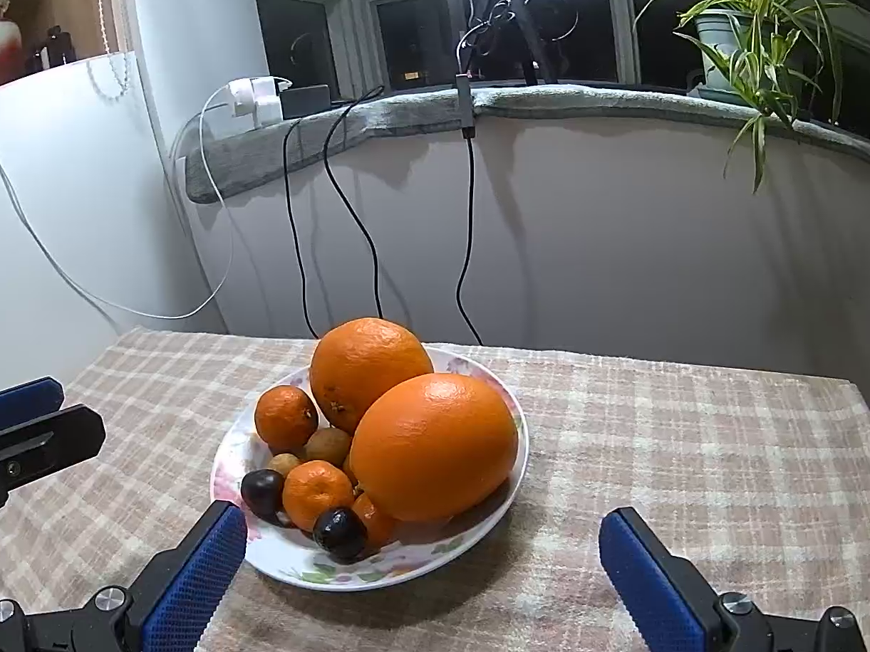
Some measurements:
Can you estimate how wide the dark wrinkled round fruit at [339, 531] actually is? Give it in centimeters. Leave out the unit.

2.5

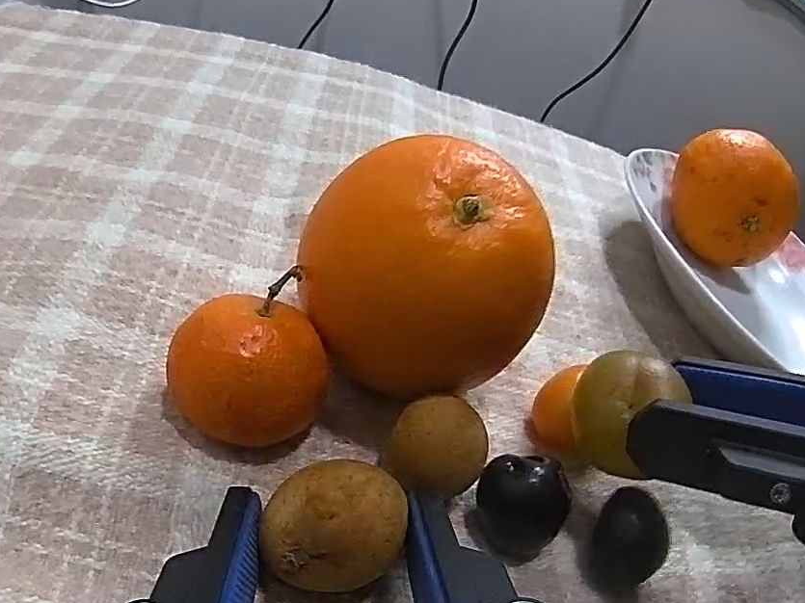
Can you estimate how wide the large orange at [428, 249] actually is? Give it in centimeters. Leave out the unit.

5.8

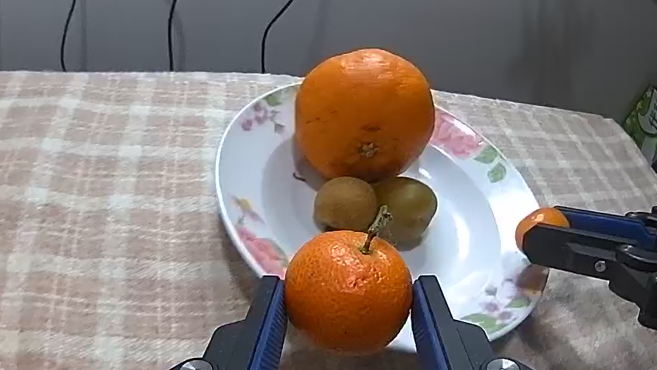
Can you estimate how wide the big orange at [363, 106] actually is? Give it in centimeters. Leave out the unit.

7.0

